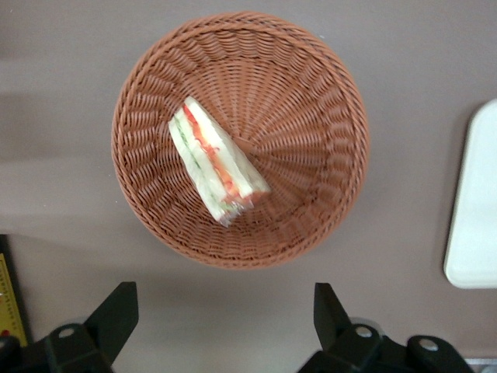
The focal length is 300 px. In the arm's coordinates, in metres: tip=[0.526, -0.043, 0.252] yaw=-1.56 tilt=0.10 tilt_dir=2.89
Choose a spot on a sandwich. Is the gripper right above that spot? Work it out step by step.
Sandwich: at (217, 162)
Going straight down, the gripper lands at: (240, 209)
Offset right in the image ≈ -0.024 m
Offset up in the image ≈ 0.042 m
Image right, in the arm's axes = (cos(yaw), sin(yaw)) = (cos(-1.56), sin(-1.56)) = (0.011, -1.000)
Image up, in the arm's axes = (-sin(yaw), cos(yaw)) = (1.000, 0.011)
Move = offset right × image right + offset up × image up = -0.024 × (0.011, -1.000) + 0.042 × (1.000, 0.011) = (0.042, 0.024) m
Goal = tip + move = (0.526, -0.043) + (0.042, 0.024) = (0.568, -0.019) m
Length of the move = √(0.042² + 0.024²) = 0.048 m
Lined up (within 0.02 m)? 0.048 ≥ 0.02, so no
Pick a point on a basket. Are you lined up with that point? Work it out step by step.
Basket: at (311, 93)
Going straight down, the gripper lands at: (240, 209)
Offset right in the image ≈ 0.081 m
Offset up in the image ≈ 0.109 m
Image right, in the arm's axes = (cos(yaw), sin(yaw)) = (cos(-1.56), sin(-1.56)) = (0.011, -1.000)
Image up, in the arm's axes = (-sin(yaw), cos(yaw)) = (1.000, 0.011)
Move = offset right × image right + offset up × image up = 0.081 × (0.011, -1.000) + 0.109 × (1.000, 0.011) = (0.110, -0.080) m
Goal = tip + move = (0.526, -0.043) + (0.110, -0.080) = (0.636, -0.123) m
Length of the move = √(0.110² + (-0.080)²) = 0.136 m
Lined up (within 0.02 m)? 0.136 ≥ 0.02, so no
